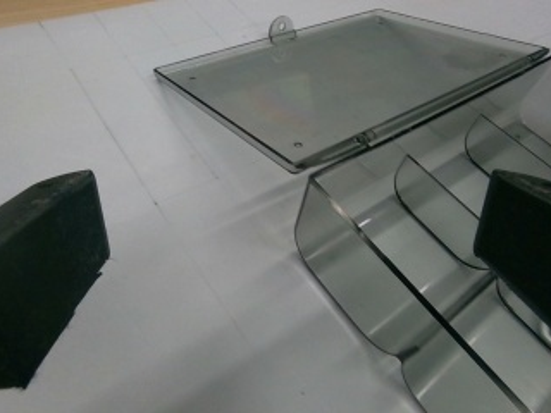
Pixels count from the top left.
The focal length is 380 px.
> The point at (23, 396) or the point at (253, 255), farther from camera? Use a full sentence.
Of the pair the point at (23, 396) and the point at (253, 255), the one farther out is the point at (253, 255).
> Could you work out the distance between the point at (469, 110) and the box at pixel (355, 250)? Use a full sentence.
The point at (469, 110) and the box at pixel (355, 250) sit about 0.111 m from each other.
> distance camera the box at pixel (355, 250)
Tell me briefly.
The depth of the box at pixel (355, 250) is 0.119 m.
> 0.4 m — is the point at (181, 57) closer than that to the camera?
Yes.
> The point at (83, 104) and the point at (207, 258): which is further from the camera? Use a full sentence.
Measured from the camera, the farther of the point at (83, 104) and the point at (207, 258) is the point at (83, 104).
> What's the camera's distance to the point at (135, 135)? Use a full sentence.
In camera coordinates, the point at (135, 135) has a depth of 0.182 m.
